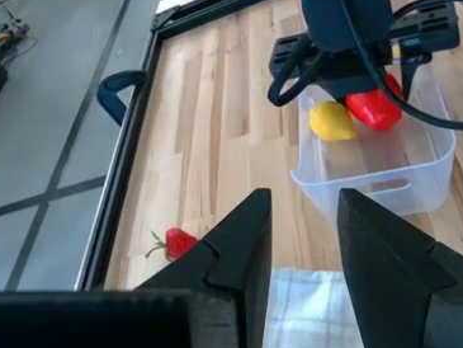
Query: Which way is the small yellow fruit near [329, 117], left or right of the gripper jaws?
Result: Right
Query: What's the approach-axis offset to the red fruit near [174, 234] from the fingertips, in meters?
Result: Approximately 0.301 meters
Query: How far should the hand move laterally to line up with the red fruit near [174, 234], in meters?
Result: 0.124 meters left
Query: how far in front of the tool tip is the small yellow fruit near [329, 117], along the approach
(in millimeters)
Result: Approximately 348 millimeters
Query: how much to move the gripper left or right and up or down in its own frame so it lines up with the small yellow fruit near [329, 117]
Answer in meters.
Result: 0.050 meters right; 0.080 meters down
